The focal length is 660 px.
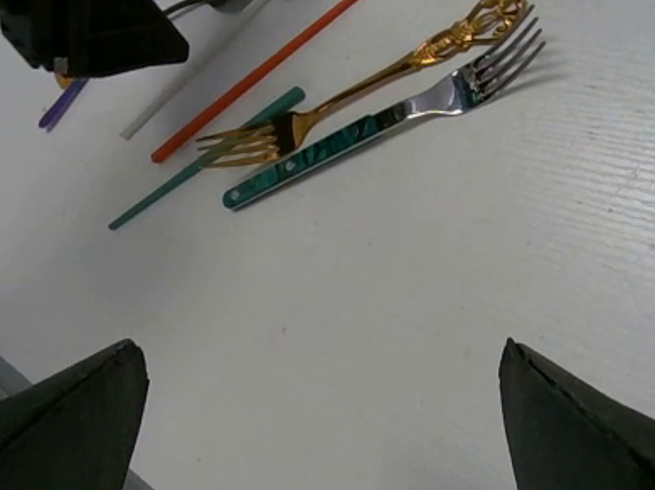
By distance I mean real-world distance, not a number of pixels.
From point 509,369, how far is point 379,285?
20.4 centimetres

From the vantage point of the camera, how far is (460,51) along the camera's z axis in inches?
13.32

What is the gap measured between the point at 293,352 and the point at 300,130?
129 millimetres

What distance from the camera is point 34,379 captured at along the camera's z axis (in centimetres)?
52.6

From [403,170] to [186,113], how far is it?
185 mm

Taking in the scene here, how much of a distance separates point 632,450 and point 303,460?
0.958 feet

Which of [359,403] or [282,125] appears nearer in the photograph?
[359,403]

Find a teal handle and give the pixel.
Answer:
[384,128]

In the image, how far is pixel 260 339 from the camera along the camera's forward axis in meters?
0.388

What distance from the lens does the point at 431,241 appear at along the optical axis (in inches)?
13.01

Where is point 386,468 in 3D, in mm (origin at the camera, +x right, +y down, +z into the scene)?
(30, 112, 324)

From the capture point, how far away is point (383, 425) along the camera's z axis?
0.330m

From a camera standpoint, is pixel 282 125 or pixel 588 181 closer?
pixel 588 181

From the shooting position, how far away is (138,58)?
39.1 cm

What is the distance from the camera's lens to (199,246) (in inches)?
17.01

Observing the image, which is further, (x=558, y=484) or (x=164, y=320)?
(x=164, y=320)

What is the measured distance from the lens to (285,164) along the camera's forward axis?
1.265 feet

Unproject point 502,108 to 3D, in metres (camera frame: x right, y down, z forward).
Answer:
(0.085, -0.066, 0.319)
